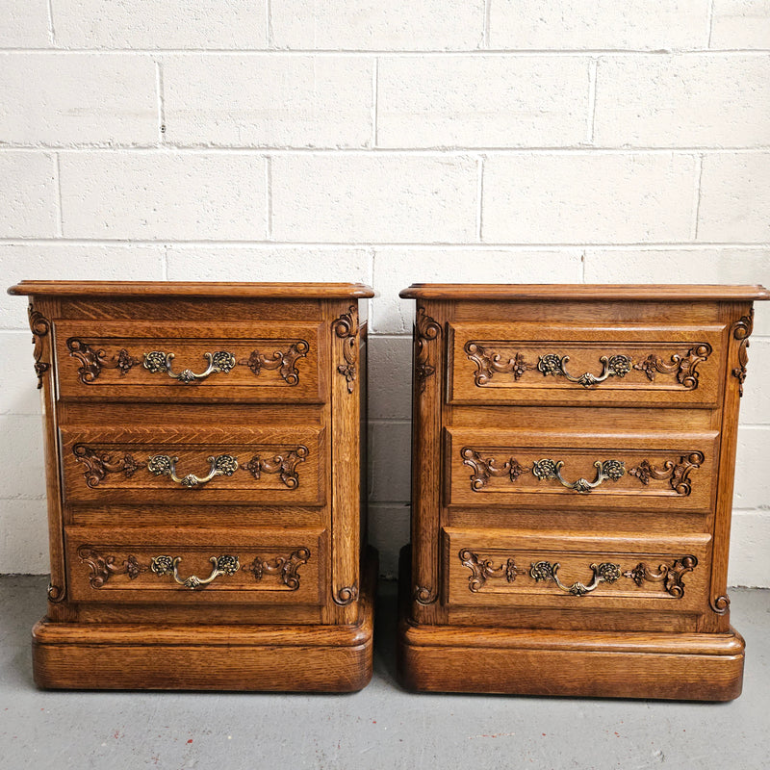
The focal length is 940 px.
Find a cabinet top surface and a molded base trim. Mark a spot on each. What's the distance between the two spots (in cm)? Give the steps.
Cabinet top surface: at (192, 290), depth ≈ 143.8 cm
Molded base trim: at (568, 661), depth ≈ 149.9 cm
Gap across the image ≈ 83.0 cm
Depth gap = 149.9 - 143.8 = 6.1 cm
Straight-line distance = √(gap across the image² + depth gap²) = √(83.0² + 6.1²) = 83.2 cm
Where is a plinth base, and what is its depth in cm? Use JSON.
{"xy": [208, 654], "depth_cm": 150.4}
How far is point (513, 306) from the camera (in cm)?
145.9
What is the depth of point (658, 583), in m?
1.50
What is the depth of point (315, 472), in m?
1.48
